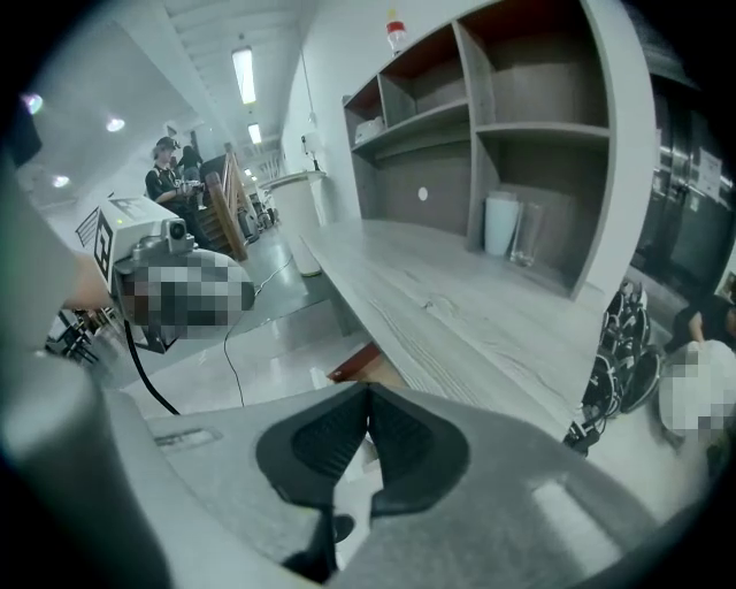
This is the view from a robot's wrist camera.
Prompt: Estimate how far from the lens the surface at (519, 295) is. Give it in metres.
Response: I'd estimate 0.242 metres.

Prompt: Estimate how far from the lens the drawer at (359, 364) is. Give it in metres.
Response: I'd estimate 0.343 metres.

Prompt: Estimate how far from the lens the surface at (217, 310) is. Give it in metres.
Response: I'd estimate 0.116 metres.

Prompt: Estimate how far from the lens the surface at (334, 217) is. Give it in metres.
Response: I'd estimate 1.566 metres.

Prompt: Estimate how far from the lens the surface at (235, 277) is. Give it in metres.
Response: I'd estimate 0.132 metres.

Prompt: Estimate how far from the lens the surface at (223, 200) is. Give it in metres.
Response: I'd estimate 1.681 metres.

